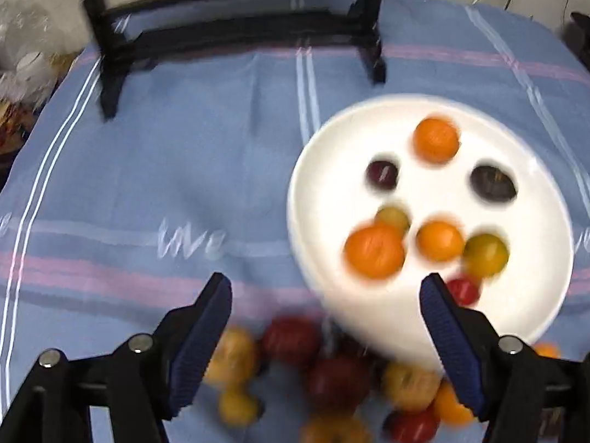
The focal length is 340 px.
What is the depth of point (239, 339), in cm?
19.8
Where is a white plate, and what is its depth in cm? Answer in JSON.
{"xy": [331, 199], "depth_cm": 27.6}
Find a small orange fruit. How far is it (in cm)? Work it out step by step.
Position in the image: (435, 137)
Endpoints: (428, 162), (443, 117)
Size in the image = √((443 − 428)² + (162 − 117)²) = 47 px
Actual size ≈ 4.4 cm
Distance from the camera = focal length × actual size ÷ size in the image = 340 × 4.4 ÷ 47 = 31.8 cm
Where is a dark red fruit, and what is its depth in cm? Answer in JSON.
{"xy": [338, 382], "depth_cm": 17.7}
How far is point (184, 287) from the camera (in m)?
0.235
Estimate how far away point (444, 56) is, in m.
0.419
